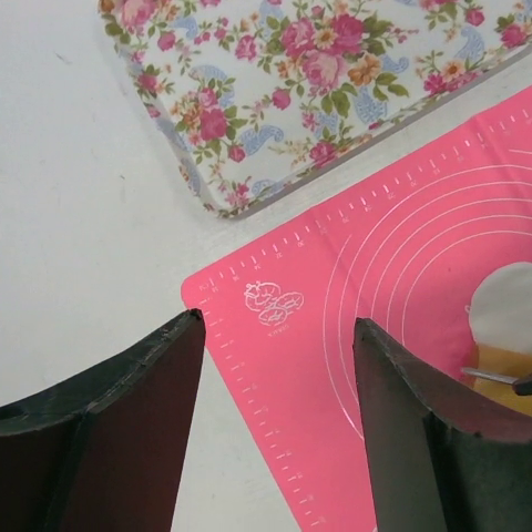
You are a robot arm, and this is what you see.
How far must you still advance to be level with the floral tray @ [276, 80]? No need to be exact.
Roughly 0.27 meters ahead of the tips.
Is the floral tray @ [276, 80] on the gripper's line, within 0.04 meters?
no
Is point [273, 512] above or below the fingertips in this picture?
In the picture, point [273, 512] is below the fingertips.
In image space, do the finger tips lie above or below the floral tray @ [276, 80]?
The finger tips appear below the floral tray @ [276, 80] in the photo.
